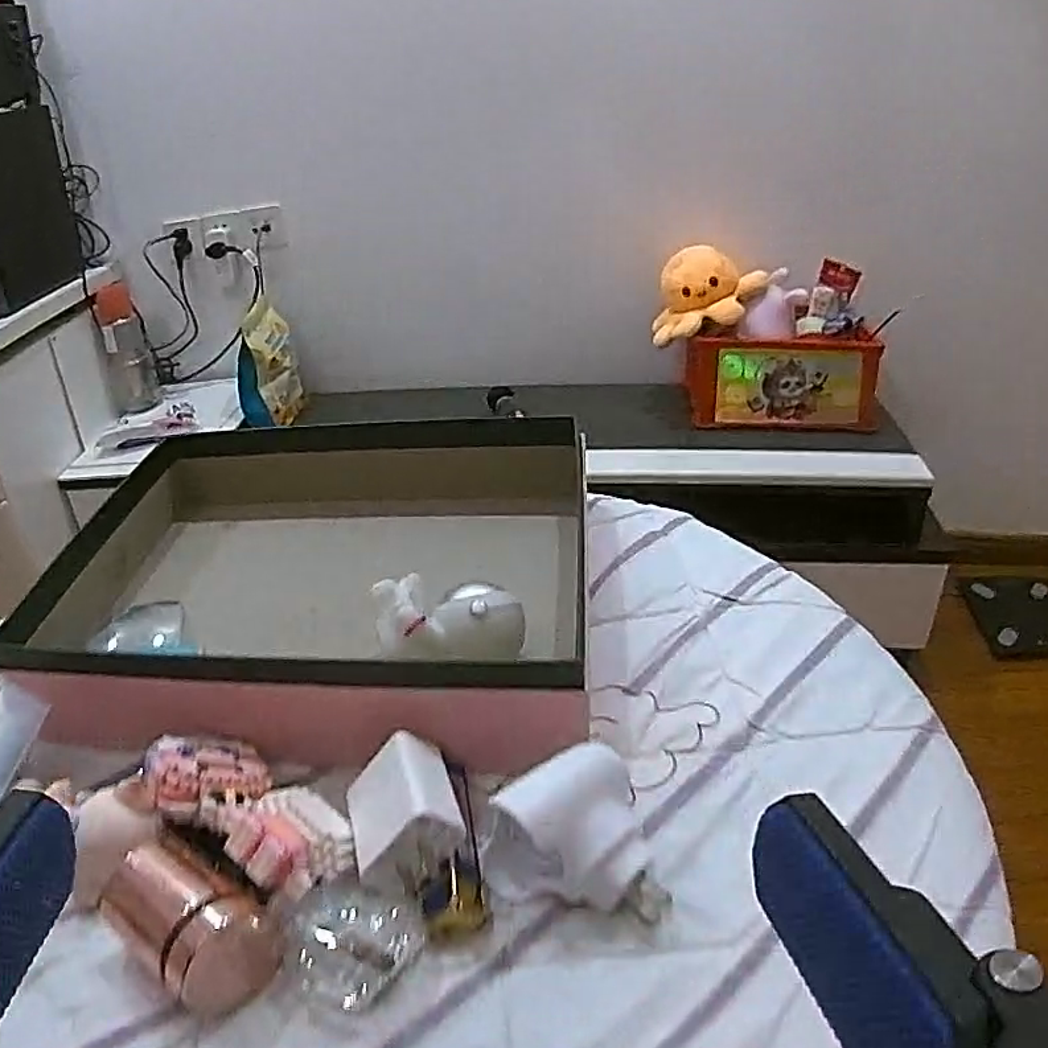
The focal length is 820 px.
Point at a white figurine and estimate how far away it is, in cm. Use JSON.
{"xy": [479, 621], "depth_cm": 35.0}
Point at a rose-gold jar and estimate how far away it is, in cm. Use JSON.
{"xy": [185, 925], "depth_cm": 24.3}
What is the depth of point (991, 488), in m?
1.41
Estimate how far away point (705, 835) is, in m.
0.29
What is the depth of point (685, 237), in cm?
130.3
